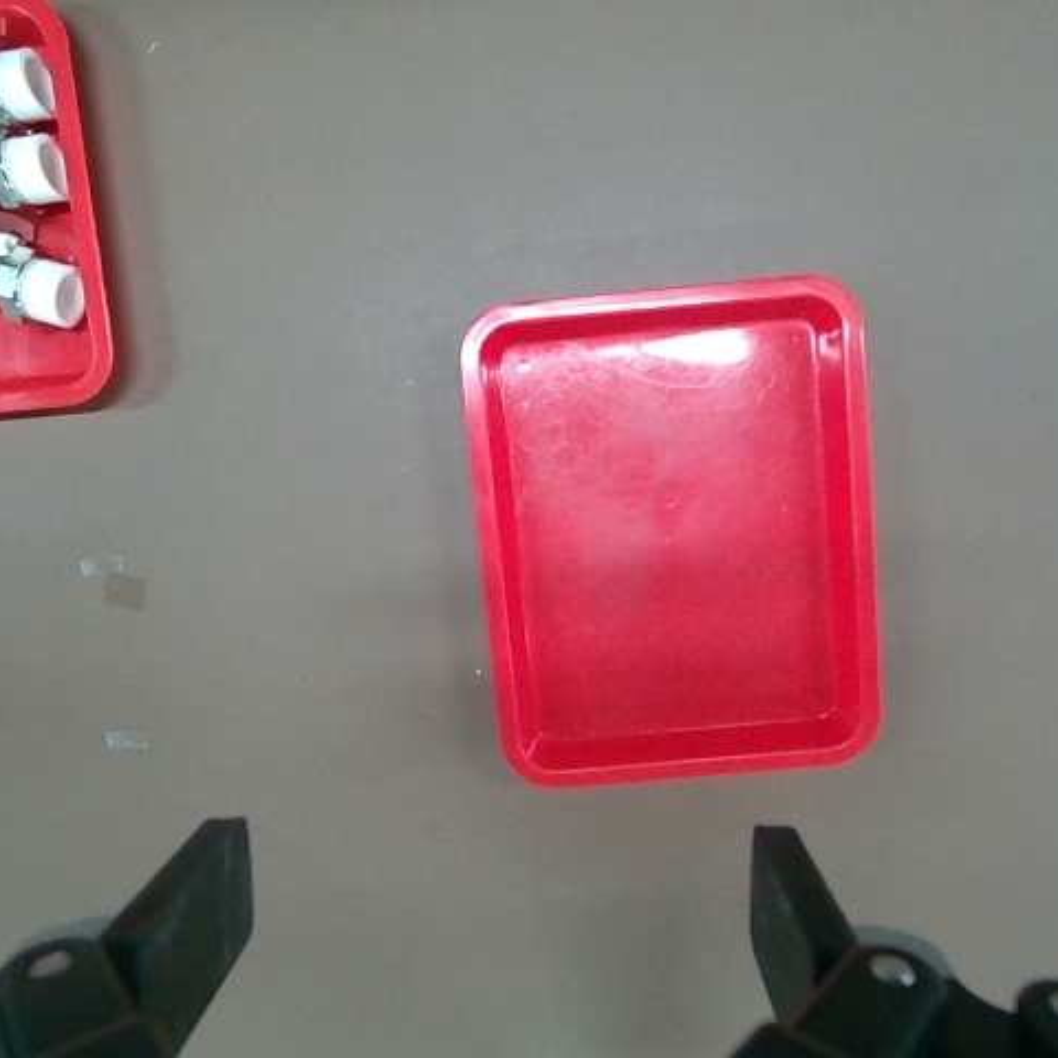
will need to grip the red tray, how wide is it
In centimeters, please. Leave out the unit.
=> 26.4
